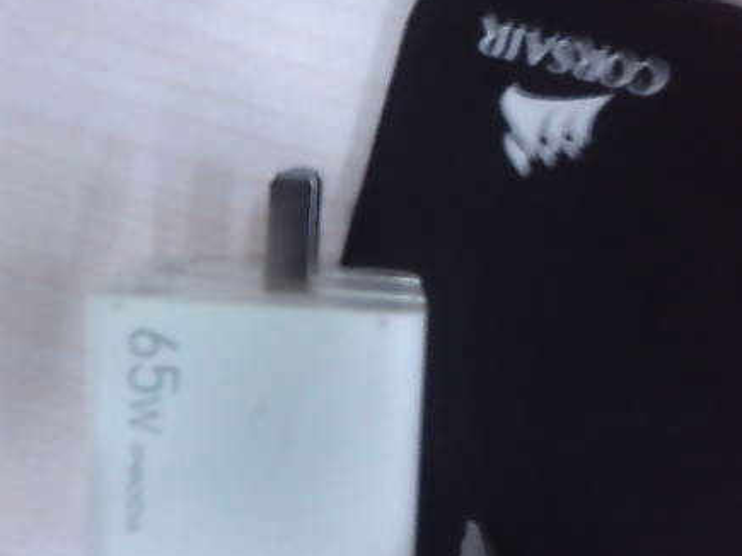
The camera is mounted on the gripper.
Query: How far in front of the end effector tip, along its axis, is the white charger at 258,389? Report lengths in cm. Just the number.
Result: 1.0
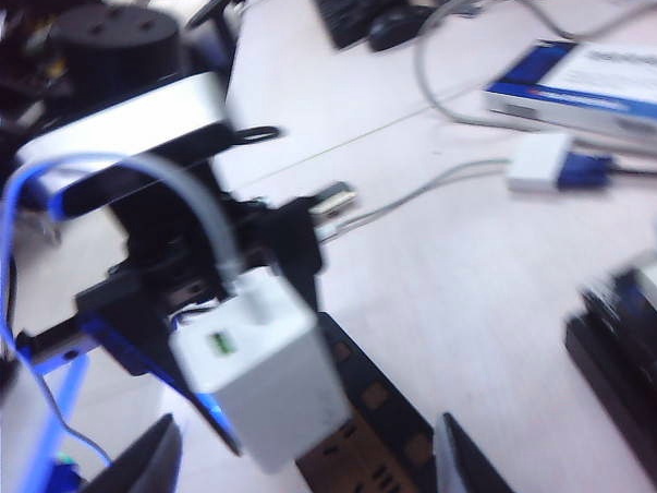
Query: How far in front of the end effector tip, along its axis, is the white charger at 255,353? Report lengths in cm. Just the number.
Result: 5.8
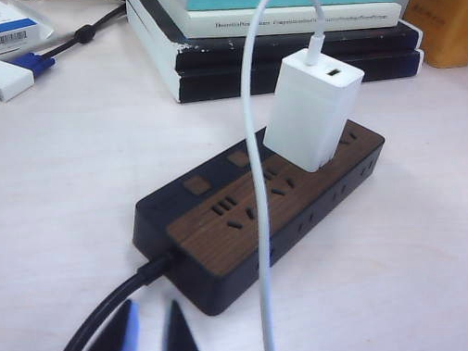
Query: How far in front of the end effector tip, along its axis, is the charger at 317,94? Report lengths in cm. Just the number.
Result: 16.8
